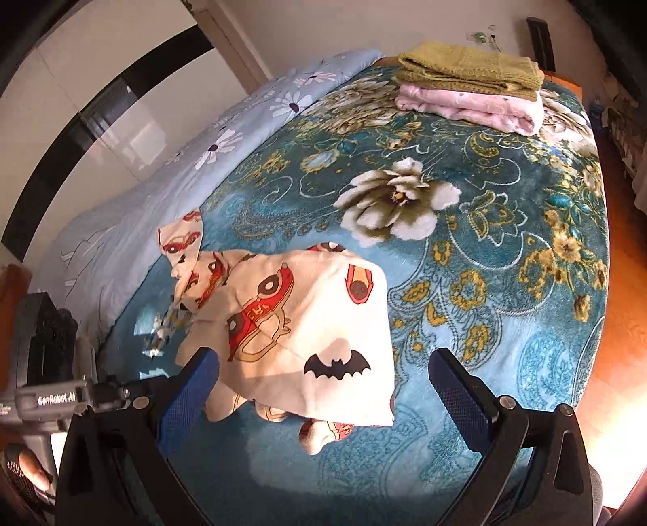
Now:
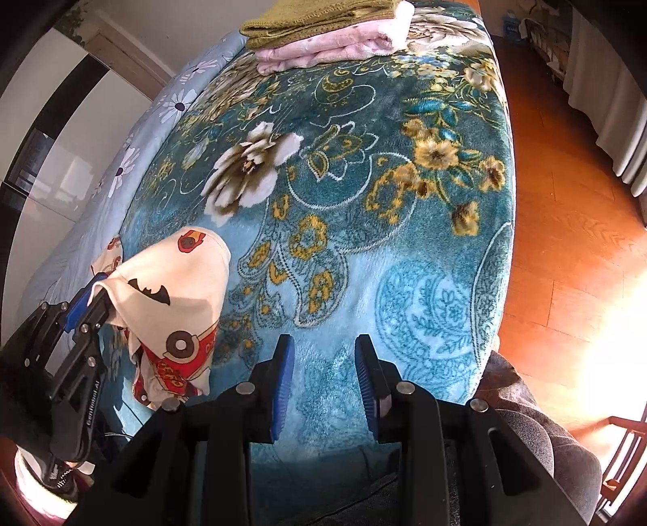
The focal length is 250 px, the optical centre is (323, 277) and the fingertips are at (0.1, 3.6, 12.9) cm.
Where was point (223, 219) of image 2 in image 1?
[370, 241]
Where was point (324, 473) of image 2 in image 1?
[431, 508]
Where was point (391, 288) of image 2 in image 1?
[531, 352]
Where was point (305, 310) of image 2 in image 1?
[459, 356]
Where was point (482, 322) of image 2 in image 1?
[579, 389]
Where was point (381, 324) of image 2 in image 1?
[520, 380]
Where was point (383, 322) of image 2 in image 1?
[522, 378]
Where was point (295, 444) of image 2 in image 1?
[415, 480]
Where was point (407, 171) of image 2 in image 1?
[548, 256]
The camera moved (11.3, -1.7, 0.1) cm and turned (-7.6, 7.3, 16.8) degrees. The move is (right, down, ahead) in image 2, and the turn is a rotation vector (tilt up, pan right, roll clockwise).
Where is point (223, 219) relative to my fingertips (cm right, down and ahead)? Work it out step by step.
Match in image 1: (370, 241)
Lens distortion: too large to triangulate
Depth by eye ~ 26.5 cm
Right of the camera ~ -11.4 cm
Down from the camera ~ -6.7 cm
From the fingertips = (right, down, depth) - fingertips = (-11.4, -6.7, 26.5) - (0.1, 3.6, 12.9) = (-11.5, -10.3, 13.6) cm
Between the fingers? no
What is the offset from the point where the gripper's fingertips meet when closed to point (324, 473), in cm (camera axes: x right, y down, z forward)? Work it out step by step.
Match in image 1: (431, 508)
Lens distortion: too large to triangulate
Depth by eye ~ 14.8 cm
Right of the camera ~ 0.1 cm
Down from the camera ~ 15.0 cm
From the fingertips = (right, down, depth) - fingertips = (0.1, 15.0, 14.8) - (0.1, 3.6, 12.9) = (0.0, 11.4, 1.9) cm
Between the fingers? no
